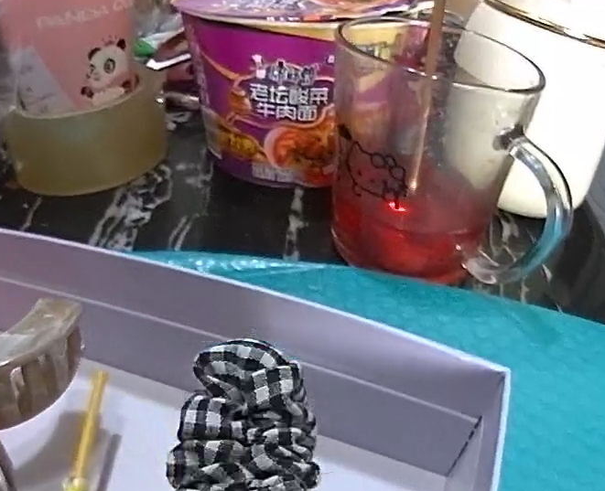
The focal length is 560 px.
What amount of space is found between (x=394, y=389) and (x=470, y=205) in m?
0.104

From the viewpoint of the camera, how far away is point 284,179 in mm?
322

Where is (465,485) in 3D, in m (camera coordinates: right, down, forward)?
(0.047, 0.064, 0.142)

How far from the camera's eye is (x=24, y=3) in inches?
9.69

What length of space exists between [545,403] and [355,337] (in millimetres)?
97

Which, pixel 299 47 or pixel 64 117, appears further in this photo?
pixel 64 117

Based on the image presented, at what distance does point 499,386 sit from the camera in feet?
0.472

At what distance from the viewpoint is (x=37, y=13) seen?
0.251m

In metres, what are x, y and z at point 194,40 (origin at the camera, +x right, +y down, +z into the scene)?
(-0.053, -0.113, 0.287)

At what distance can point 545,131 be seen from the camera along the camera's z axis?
281 millimetres

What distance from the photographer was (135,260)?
0.166 meters

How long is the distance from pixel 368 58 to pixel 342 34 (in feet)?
0.090

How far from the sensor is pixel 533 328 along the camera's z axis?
0.227m

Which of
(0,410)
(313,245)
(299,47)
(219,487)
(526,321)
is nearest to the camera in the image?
(219,487)

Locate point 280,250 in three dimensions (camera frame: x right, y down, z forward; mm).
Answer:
(-11, 2, 281)

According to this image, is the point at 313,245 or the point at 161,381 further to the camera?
the point at 313,245

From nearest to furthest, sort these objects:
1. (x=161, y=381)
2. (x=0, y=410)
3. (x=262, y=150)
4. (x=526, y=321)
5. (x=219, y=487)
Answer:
(x=219, y=487), (x=0, y=410), (x=161, y=381), (x=526, y=321), (x=262, y=150)

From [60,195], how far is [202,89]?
10.3cm

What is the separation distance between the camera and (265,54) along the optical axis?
268 mm

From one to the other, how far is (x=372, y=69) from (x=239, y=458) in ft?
0.491

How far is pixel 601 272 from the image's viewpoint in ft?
0.986

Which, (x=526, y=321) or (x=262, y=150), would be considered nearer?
(x=526, y=321)

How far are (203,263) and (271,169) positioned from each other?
8.7 centimetres
